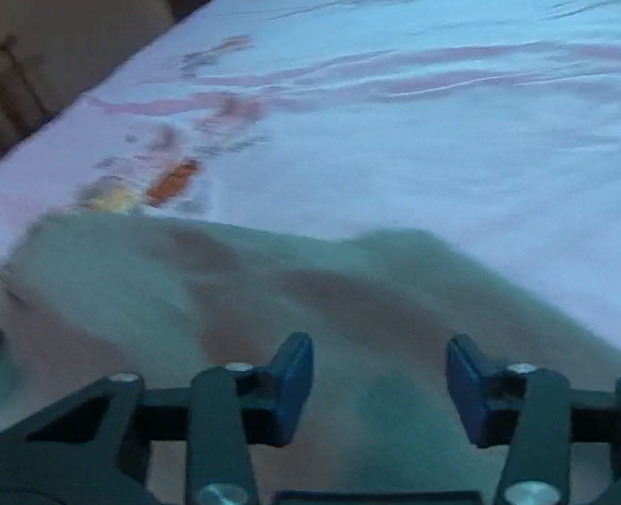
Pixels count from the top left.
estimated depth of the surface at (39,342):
10.6 in
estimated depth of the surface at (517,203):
9.9 in
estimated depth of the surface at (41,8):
68.8 in
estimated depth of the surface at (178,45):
29.3 in
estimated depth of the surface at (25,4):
66.6 in
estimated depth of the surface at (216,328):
9.3 in
